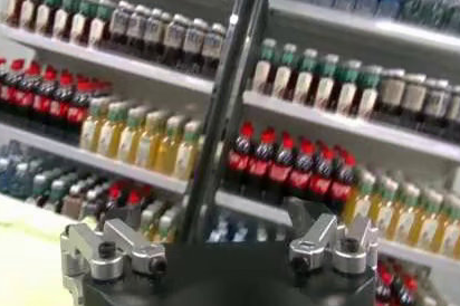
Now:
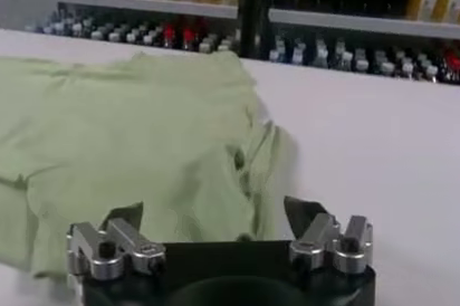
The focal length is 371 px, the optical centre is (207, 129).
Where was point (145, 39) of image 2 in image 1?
[89, 194]
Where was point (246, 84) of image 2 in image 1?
hidden
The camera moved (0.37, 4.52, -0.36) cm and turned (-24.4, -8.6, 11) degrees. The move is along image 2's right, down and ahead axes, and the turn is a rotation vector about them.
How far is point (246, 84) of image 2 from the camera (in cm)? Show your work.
In image 1: hidden, so can't triangulate
Depth by eye ≈ 51.0 cm
